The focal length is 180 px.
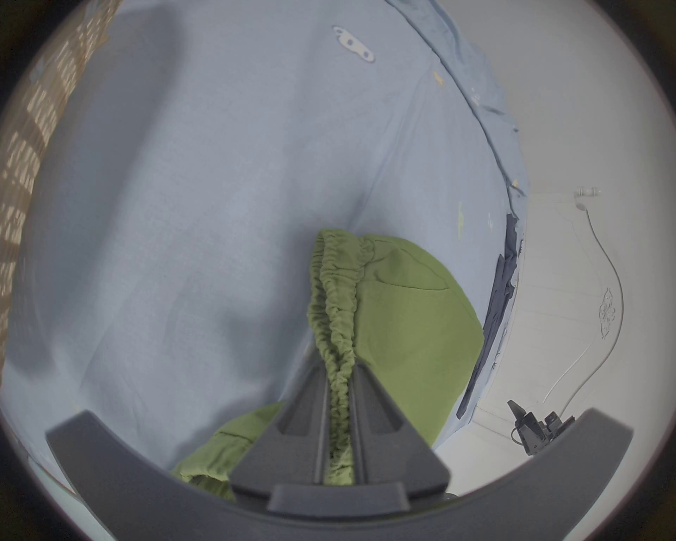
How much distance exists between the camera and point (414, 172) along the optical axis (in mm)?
149

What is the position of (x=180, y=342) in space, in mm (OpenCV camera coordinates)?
(-77, 35, 68)

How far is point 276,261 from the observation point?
0.303 feet

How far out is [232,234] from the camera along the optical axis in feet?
0.258

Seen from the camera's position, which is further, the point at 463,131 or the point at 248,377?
the point at 463,131

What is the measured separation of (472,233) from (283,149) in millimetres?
295

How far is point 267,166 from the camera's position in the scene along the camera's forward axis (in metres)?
0.082

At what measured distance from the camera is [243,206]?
7.9cm

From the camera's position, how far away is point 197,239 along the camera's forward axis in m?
0.070

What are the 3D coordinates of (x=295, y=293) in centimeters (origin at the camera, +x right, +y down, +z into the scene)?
(-2.4, 1.3, 10.0)

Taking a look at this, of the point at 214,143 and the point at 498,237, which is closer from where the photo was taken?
the point at 214,143

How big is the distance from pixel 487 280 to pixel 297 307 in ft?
1.460

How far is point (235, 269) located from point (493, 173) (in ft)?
1.886

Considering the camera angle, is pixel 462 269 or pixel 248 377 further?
pixel 462 269

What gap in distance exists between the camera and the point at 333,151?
0.102 metres

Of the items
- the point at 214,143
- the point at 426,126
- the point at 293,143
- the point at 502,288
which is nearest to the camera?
the point at 214,143

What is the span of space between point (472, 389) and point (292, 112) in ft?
2.341

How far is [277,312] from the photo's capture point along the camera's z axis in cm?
9.6

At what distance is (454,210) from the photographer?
204 mm

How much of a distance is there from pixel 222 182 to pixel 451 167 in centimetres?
25.2

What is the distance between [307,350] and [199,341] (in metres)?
0.062

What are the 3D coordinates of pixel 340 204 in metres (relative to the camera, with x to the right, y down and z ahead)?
(0.001, -0.041, 0.110)

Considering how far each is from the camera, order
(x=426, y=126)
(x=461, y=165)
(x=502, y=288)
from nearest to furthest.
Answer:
(x=426, y=126), (x=461, y=165), (x=502, y=288)
